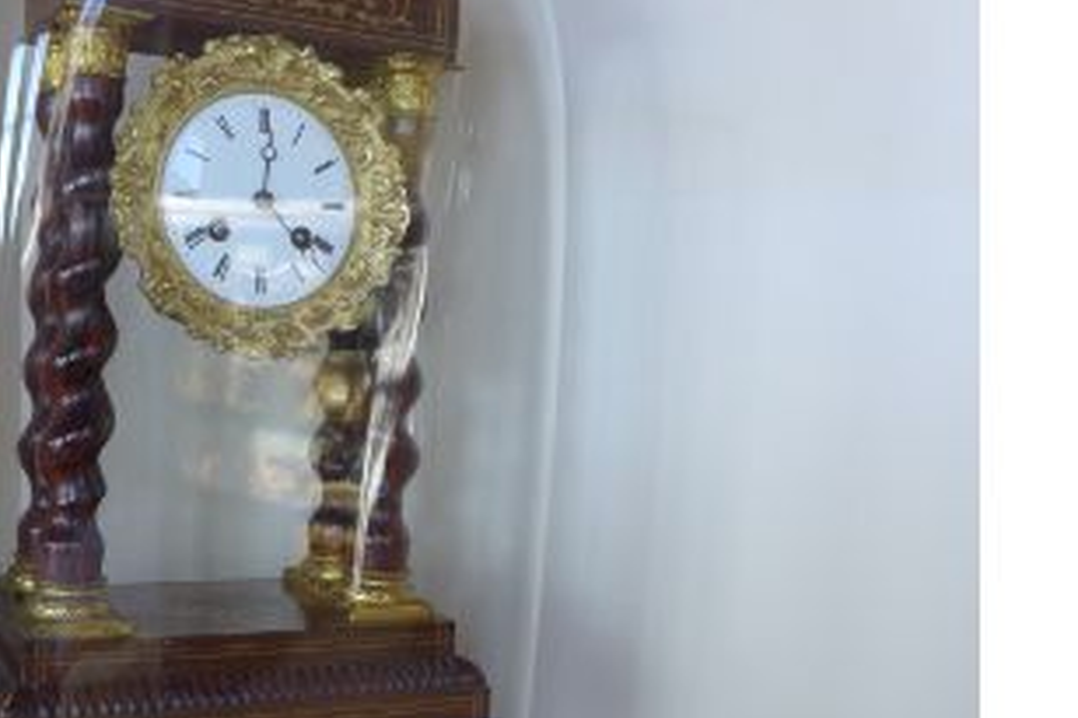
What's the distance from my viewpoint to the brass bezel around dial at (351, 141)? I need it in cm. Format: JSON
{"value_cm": 105.1}

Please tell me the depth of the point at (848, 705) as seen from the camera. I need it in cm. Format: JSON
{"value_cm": 117.3}

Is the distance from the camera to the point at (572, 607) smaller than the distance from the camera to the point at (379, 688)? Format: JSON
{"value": false}

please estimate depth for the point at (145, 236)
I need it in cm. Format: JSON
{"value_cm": 101.9}

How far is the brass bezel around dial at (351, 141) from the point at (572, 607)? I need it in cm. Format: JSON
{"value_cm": 32.0}

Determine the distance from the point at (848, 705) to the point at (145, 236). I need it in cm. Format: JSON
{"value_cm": 45.0}

